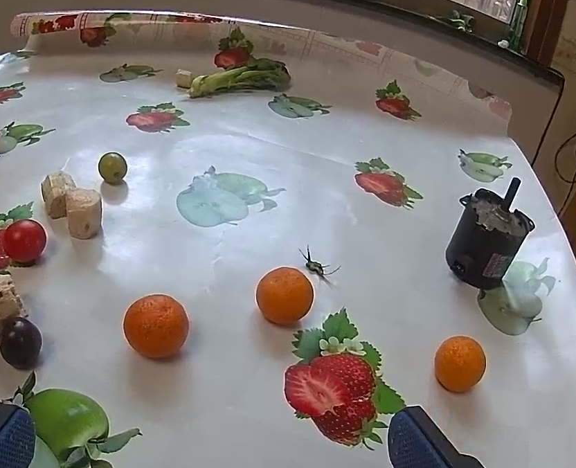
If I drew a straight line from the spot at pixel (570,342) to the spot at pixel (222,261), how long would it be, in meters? 0.286m
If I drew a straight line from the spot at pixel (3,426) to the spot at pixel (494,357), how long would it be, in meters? 0.302m
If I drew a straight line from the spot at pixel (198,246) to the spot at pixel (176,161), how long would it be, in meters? 0.126m
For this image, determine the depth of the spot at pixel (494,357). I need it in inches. 10.9in
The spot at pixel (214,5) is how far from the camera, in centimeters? 130.0cm
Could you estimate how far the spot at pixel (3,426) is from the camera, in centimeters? 7.5cm
